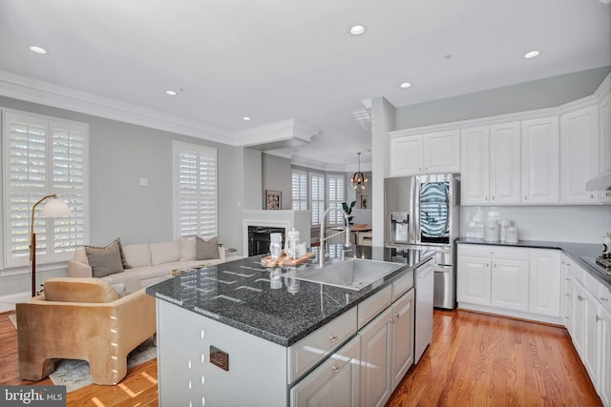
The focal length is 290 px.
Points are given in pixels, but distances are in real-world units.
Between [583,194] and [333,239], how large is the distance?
18.7 feet

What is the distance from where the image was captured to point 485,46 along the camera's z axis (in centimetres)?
281

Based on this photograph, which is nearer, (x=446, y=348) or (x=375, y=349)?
(x=375, y=349)

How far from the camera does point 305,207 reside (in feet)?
31.7

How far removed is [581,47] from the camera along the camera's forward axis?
9.36 feet

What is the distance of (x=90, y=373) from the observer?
235 centimetres

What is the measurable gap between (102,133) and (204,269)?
3.54m

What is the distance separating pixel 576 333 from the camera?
2525 mm

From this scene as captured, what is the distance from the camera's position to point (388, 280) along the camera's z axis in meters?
1.75

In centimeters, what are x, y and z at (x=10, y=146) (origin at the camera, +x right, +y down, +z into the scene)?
(-357, -69, 353)

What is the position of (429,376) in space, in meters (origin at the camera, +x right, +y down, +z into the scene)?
(0.99, 1.39, 2.34)

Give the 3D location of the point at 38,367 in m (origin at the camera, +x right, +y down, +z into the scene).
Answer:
(-2.03, 1.25, 2.22)

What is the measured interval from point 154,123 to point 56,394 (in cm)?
402

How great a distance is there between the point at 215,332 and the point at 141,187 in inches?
167

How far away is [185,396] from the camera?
1446 millimetres

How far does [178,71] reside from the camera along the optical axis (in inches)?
132

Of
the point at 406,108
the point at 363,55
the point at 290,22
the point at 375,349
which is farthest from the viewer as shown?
the point at 406,108

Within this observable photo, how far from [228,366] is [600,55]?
4.40 meters

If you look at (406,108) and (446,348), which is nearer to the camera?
(446,348)

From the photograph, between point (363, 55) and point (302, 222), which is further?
point (302, 222)

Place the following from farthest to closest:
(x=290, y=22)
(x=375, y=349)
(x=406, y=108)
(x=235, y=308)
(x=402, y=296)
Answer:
(x=406, y=108) > (x=290, y=22) > (x=402, y=296) > (x=375, y=349) > (x=235, y=308)

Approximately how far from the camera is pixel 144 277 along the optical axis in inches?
159

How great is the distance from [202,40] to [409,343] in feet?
10.4
